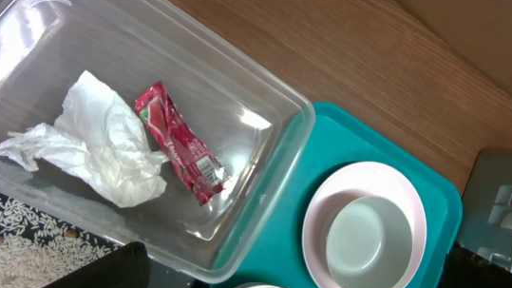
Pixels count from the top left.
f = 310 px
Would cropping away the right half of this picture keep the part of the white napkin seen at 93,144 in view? yes
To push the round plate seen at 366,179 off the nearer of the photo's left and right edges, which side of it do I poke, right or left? left
